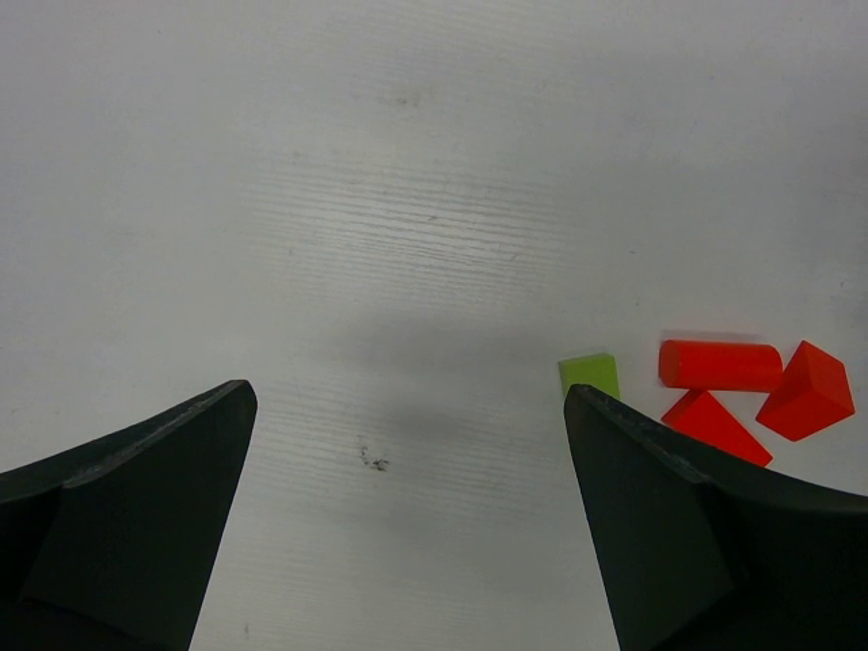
> Which way across the photo must the red block seen at (x=811, y=399) be dragged so that it reaches the lime-green block seen at (x=594, y=369)? Answer right or left.
Left
> Given a maximum fingertip travel of 20 cm, is the red cylinder within reach of the gripper? True or false?
True
> do the fingertips overshoot the red block seen at (x=811, y=399) when the gripper goes 2 cm forward? True or false?
False
